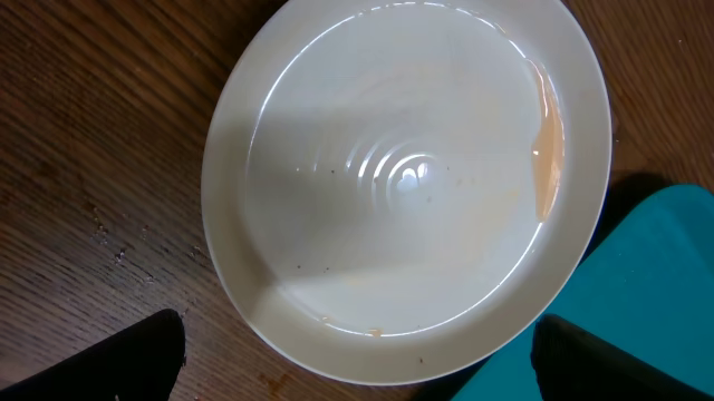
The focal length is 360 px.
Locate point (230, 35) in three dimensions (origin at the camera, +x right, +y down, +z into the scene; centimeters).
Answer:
(-5.1, -6.7, 14.4)

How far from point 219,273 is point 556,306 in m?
0.207

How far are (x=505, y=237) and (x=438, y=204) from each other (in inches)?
1.79

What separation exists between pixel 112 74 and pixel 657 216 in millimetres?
308

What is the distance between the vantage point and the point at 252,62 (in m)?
0.131

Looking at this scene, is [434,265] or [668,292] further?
[668,292]

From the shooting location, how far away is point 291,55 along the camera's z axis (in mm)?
144

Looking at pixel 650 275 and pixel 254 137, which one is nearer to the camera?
pixel 254 137

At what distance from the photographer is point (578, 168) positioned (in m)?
0.185

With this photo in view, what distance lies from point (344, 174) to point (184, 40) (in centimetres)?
8.3

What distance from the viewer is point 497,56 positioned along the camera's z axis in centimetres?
16.7

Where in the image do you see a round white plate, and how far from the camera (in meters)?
(407,177), 0.174 meters

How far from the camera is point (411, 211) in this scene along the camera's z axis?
179mm

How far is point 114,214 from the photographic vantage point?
15.0cm

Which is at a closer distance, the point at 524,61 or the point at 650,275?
the point at 524,61

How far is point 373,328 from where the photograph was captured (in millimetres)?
188

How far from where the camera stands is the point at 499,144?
18.1 centimetres

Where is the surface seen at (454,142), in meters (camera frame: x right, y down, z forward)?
(0.046, -0.029, 0.175)
